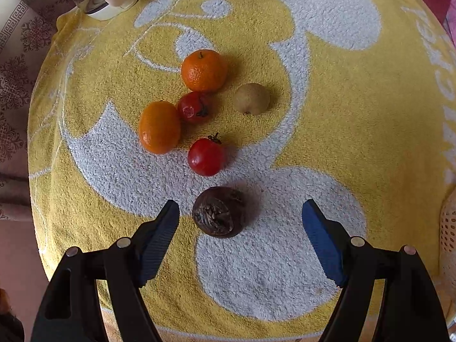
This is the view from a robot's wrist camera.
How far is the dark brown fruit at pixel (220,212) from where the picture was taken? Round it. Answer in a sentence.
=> Along the camera's viewing axis, the dark brown fruit at pixel (220,212) is 0.13 metres out.
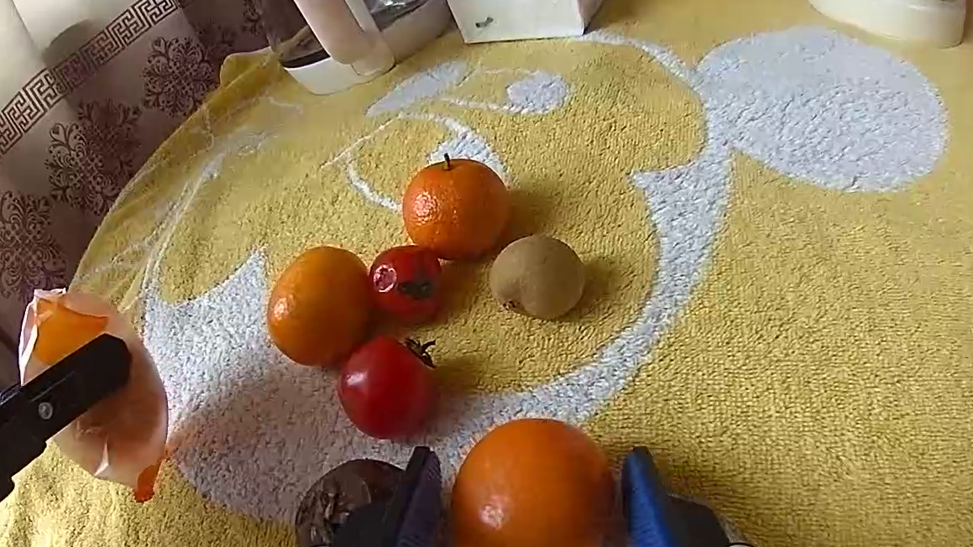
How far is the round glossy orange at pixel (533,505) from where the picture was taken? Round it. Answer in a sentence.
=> Along the camera's viewing axis, the round glossy orange at pixel (533,505) is 0.10 metres out.
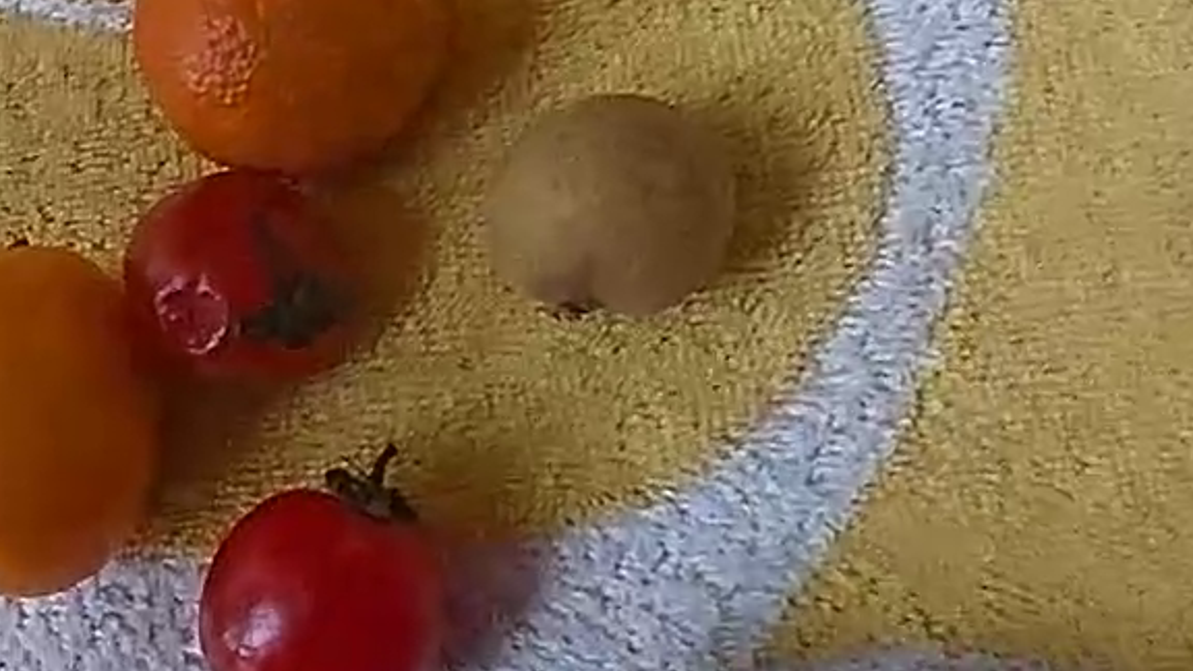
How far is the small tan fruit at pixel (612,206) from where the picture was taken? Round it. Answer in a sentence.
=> Along the camera's viewing axis, the small tan fruit at pixel (612,206) is 0.14 metres out.
